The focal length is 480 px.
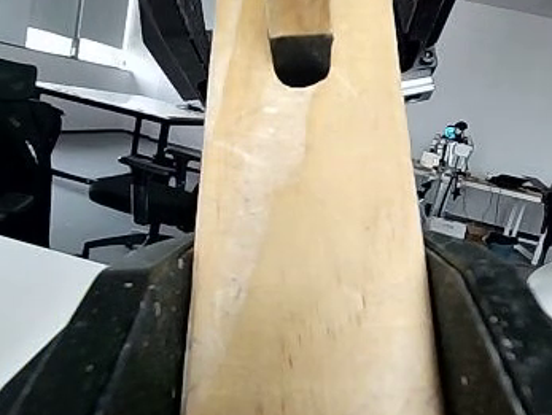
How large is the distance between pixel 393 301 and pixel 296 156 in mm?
28

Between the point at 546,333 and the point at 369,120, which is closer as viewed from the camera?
the point at 546,333

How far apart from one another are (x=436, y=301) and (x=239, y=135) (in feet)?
0.14

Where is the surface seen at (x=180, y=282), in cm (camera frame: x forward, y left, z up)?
(7.8, 1.5, -1.2)

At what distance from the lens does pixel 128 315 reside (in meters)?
0.06

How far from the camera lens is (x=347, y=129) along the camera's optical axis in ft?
0.27

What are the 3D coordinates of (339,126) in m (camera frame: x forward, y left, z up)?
(0.082, -0.011, 0.014)

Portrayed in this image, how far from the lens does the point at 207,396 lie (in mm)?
70

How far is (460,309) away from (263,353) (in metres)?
0.03

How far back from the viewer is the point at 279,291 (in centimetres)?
7.4

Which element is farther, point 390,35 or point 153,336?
point 390,35

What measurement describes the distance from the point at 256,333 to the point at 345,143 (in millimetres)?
34

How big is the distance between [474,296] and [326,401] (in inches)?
0.99

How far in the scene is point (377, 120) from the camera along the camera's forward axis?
0.277 feet

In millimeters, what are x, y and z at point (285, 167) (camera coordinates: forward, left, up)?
(80, -2, 7)

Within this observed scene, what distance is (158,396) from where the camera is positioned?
0.214ft

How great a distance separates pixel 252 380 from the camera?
7.0cm

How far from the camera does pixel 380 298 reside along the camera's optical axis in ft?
0.24

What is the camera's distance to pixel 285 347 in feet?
0.23

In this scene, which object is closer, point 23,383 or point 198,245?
point 23,383
